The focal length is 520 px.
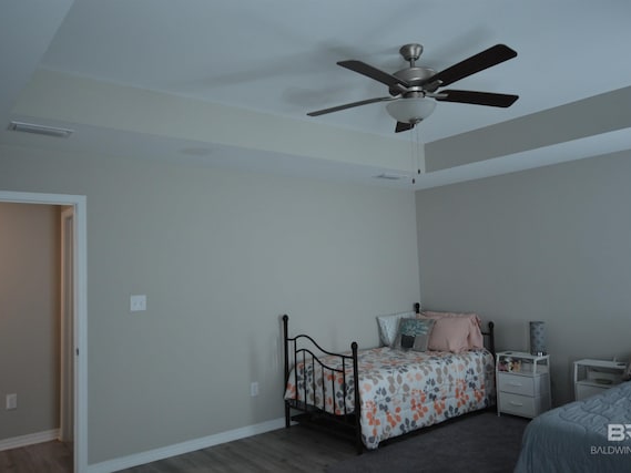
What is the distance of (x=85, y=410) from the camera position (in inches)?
143

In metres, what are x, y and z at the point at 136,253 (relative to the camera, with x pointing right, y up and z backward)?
(-1.35, -0.13, -3.94)

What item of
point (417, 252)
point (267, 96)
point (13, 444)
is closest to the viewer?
point (267, 96)

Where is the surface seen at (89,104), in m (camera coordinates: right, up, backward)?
(-1.36, 0.79, -3.13)

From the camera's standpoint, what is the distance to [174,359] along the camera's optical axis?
4049 mm

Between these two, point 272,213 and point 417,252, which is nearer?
point 272,213

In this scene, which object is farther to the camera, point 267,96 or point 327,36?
point 267,96

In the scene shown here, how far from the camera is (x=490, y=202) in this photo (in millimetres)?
5141

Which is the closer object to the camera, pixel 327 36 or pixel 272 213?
pixel 327 36

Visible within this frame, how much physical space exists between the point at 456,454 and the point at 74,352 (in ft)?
9.25

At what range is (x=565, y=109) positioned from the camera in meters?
3.86

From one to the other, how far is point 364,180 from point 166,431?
113 inches

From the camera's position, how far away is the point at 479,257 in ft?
17.2

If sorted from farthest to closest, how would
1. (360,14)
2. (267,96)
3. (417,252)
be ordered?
(417,252) > (267,96) > (360,14)

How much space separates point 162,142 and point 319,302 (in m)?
2.17

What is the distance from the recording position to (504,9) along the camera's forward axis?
2455 millimetres

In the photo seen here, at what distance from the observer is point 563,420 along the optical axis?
9.28 ft

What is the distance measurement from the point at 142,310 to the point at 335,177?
7.04 ft

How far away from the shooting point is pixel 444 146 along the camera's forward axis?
477cm

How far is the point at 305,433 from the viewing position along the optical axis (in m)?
4.37

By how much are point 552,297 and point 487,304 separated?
2.27ft

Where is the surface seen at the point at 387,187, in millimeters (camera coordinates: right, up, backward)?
(787, 532, -5616)

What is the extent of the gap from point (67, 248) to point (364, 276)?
2798 mm
